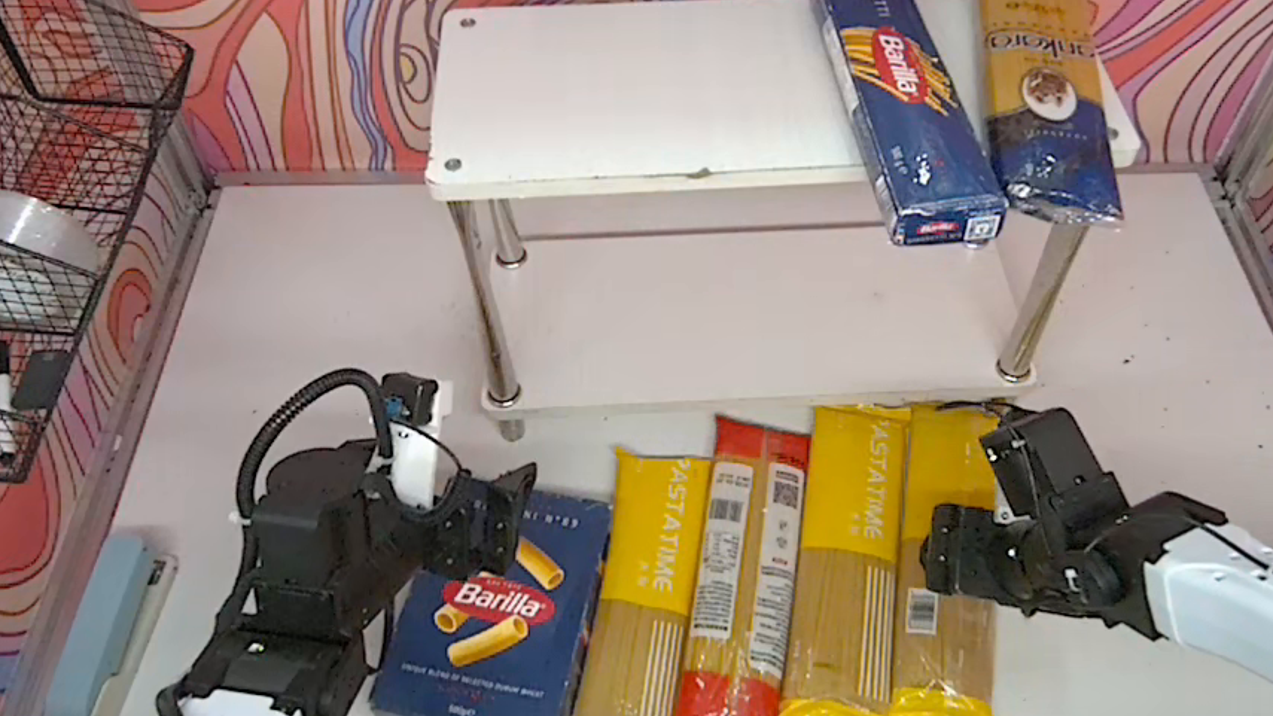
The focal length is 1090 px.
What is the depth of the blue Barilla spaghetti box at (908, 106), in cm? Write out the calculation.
Actual span ≈ 8.3 cm
Opposite edges: (852, 122), (963, 90)
Span in pixels = √((963 - 852)² + (122 - 90)²) = 116 px
Distance from the camera = focal length × actual span / span in pixels = 1090 × 8.3 / 116 = 78.0 cm
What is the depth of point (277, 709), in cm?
57.5
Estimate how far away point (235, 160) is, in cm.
125.2
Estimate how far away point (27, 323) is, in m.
0.766
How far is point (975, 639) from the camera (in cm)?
87.3
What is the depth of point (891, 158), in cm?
71.4
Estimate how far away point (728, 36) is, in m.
0.859
